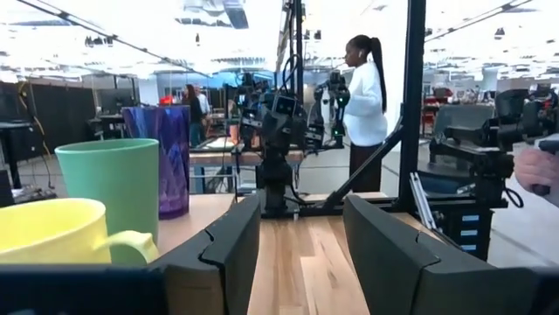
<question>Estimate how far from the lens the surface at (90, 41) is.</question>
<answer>Approx. 4.74 m</answer>
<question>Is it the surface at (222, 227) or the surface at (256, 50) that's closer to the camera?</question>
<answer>The surface at (222, 227)</answer>
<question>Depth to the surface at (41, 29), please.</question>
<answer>Approx. 4.42 m</answer>
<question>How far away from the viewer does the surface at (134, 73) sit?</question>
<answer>Approx. 5.07 m</answer>
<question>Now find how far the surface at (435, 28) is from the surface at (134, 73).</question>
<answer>Approx. 5.28 m</answer>
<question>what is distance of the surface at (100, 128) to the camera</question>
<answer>Approx. 4.87 m</answer>
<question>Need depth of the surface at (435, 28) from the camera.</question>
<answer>Approx. 4.70 m</answer>
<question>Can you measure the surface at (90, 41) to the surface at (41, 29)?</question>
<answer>Approx. 0.64 m</answer>
